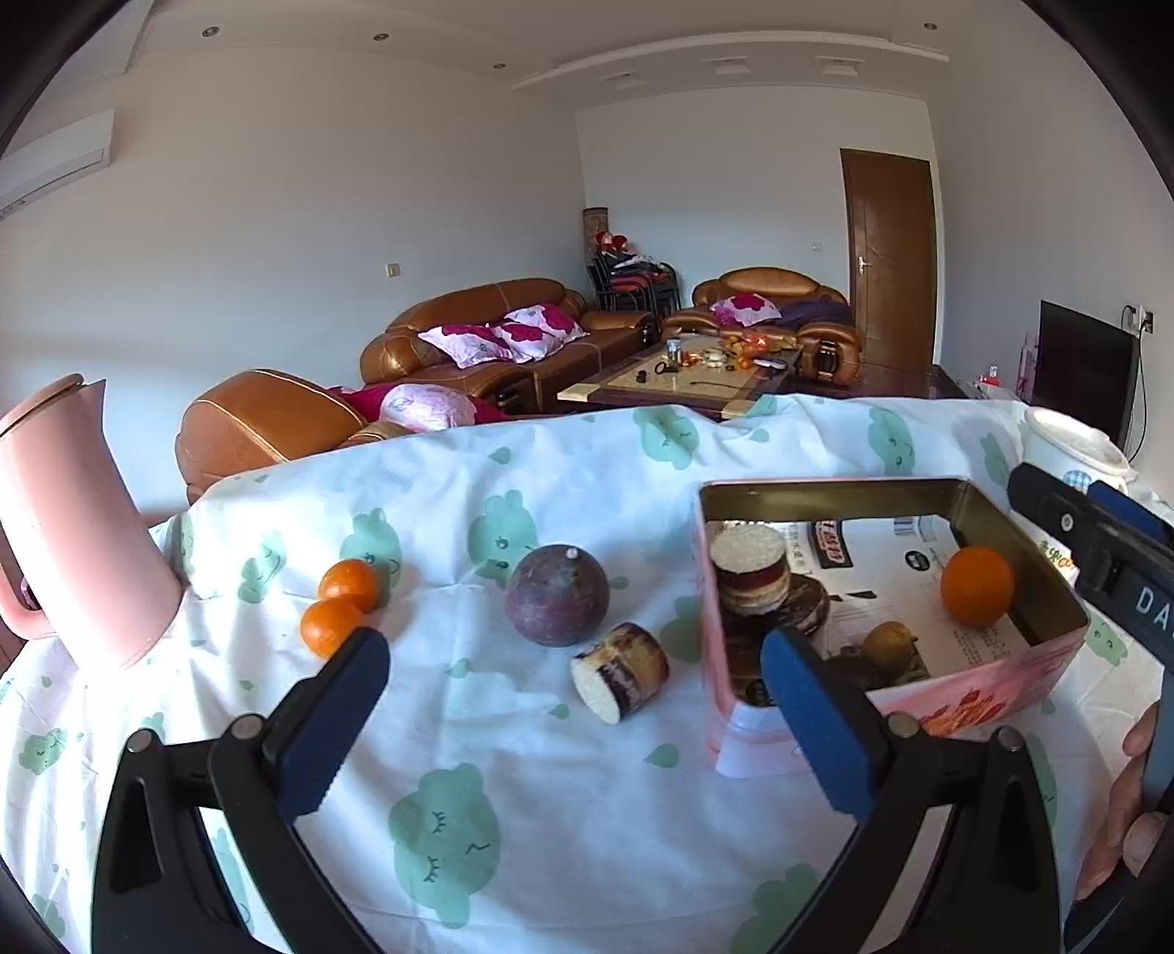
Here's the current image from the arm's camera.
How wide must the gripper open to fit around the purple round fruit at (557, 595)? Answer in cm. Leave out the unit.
4.8
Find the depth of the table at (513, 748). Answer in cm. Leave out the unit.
16.3
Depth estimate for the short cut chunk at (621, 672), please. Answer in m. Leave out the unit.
0.161
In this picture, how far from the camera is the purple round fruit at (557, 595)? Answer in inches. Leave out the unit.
7.6
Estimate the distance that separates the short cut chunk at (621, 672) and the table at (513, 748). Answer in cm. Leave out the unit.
5.6
